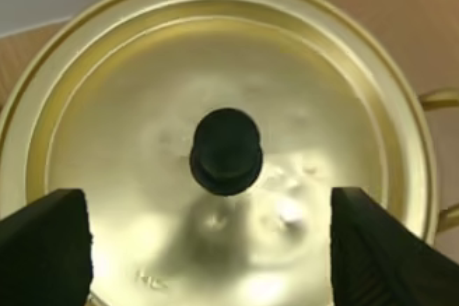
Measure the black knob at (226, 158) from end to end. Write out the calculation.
Actual size ≈ 3.0 cm
Edges: (226, 109), (226, 194)
Size in the image = 194 − 109 = 85 px
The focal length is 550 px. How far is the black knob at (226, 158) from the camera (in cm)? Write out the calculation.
Depth = focal length × actual size / size in the image = 550 × 3.0 / 85 = 19.4 cm
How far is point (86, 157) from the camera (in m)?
0.203
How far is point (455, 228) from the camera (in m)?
0.282
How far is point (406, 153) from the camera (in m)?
0.216
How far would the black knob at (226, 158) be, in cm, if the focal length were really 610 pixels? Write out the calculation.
Depth = focal length × actual size / size in the image = 610 × 3.0 / 85 = 21.5 cm
